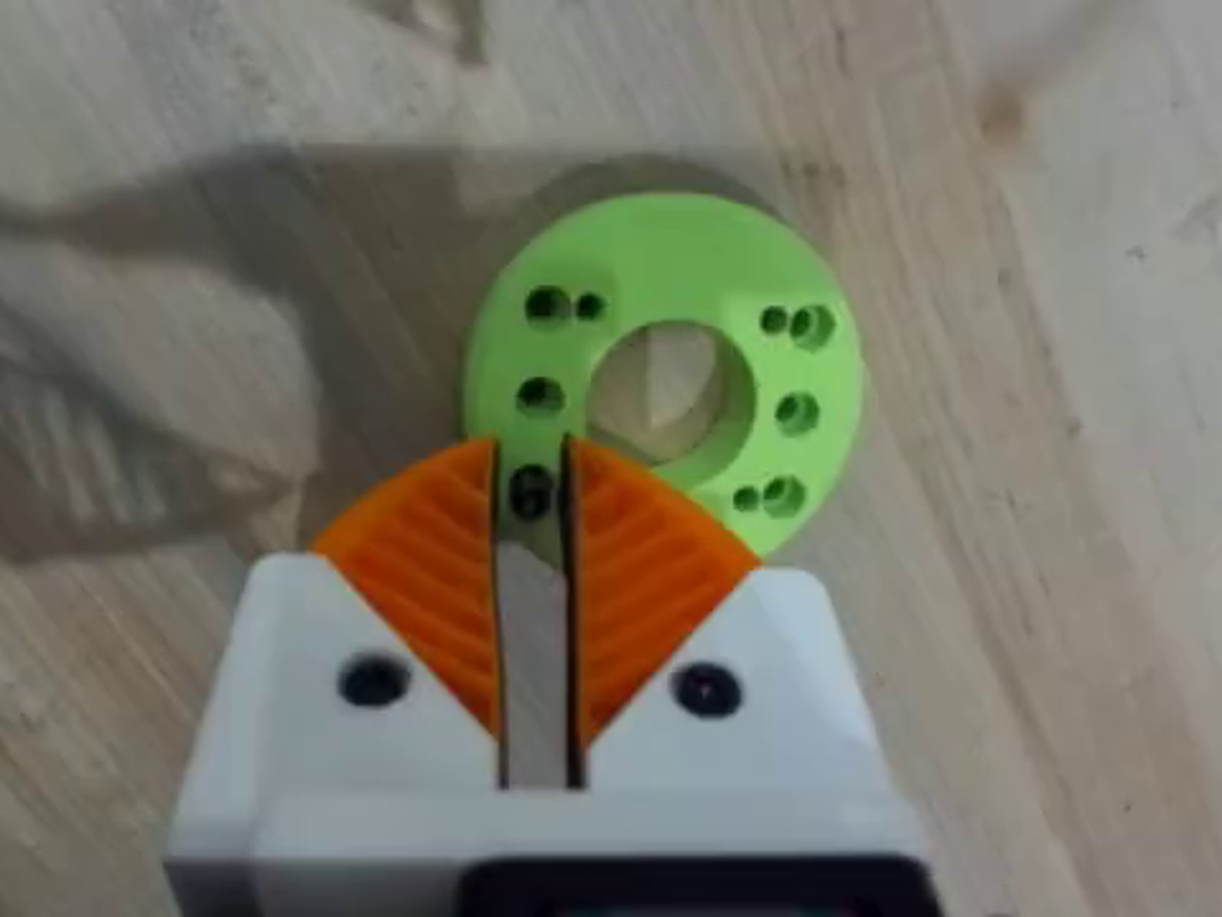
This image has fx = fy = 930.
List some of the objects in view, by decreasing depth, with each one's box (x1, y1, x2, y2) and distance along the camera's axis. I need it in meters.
1. green plastic ring: [463, 194, 863, 560]; 0.208 m
2. black object: [509, 464, 555, 522]; 0.172 m
3. black object: [339, 652, 412, 708]; 0.115 m
4. black object: [672, 662, 743, 718]; 0.111 m

